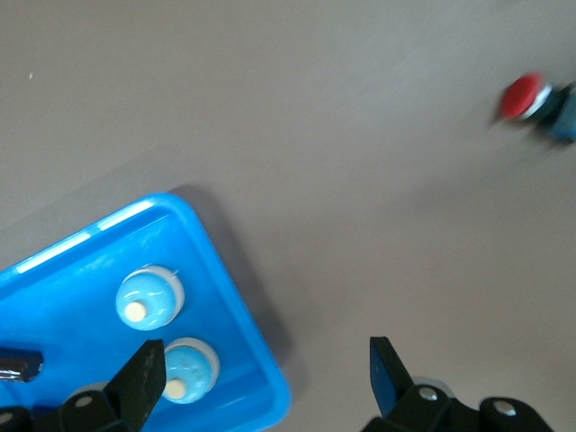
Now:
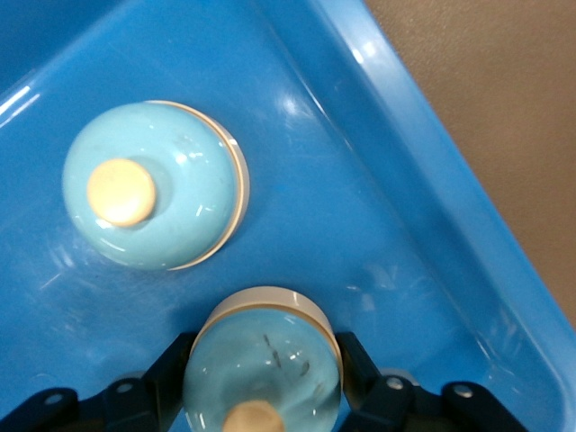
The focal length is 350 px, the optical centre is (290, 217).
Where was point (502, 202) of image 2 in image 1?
[278, 319]
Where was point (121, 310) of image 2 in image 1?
[124, 337]
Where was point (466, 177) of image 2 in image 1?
[244, 319]
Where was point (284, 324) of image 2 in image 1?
[181, 356]
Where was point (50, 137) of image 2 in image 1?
[105, 268]
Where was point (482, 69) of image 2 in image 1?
[273, 270]
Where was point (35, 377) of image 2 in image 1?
[86, 357]
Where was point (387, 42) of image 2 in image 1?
[222, 274]
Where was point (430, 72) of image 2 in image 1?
[253, 268]
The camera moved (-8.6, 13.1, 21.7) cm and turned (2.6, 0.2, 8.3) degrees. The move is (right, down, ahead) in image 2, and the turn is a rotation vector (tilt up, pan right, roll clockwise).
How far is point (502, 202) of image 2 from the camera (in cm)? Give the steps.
In image 1: (278, 319)
Lens distortion: small
Without the rotation = (278, 319) rotated by (-2.6, -0.2, -8.3) degrees = (293, 337)
Disparity in x = 293 − 502 = -209 px
Pixels from centre = 293 − 290 = 3 px
Depth = (focal length × move right − pixels from centre × move ahead) / disparity = (350 × (-8.6) − 3 × 21.7) / (-209) = (-3010 − 65.1) / (-209) = -3075.1 / (-209) = 14.7 cm
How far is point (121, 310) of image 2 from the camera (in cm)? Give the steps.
In image 1: (124, 337)
Lens distortion: small
Without the rotation = (124, 337) rotated by (-2.6, -0.2, -8.3) degrees = (140, 379)
Disparity in y = 379 − 310 = 69 px
Pixels from centre = 379 − 217 = 162 px
Depth = (focal length × move down − pixels from centre × move ahead) / disparity = (350 × 13.1 − 162 × 21.7) / 69 = (4585 − 3515.4) / 69 = 1069.6 / 69 = 15.5 cm
